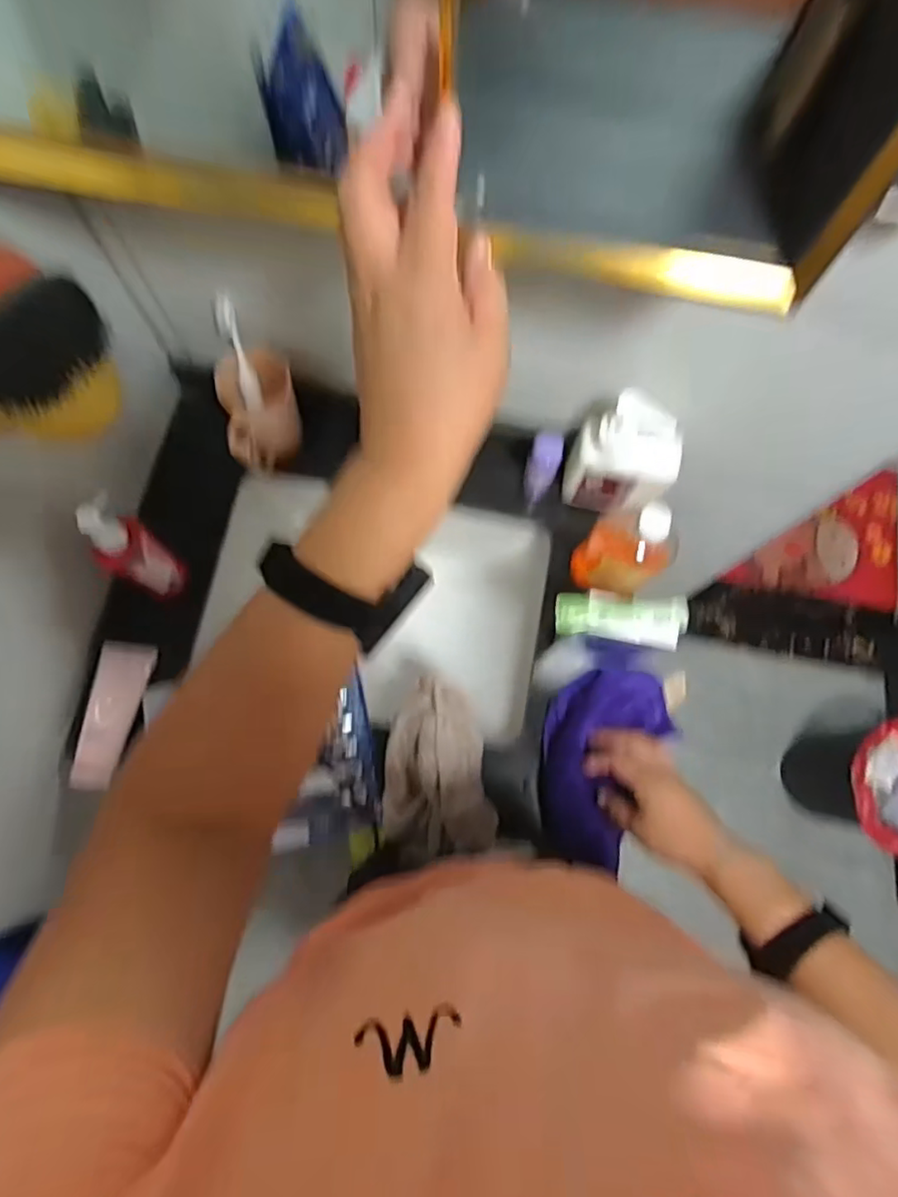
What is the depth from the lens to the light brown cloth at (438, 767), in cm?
65.9
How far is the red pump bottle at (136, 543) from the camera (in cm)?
62.7
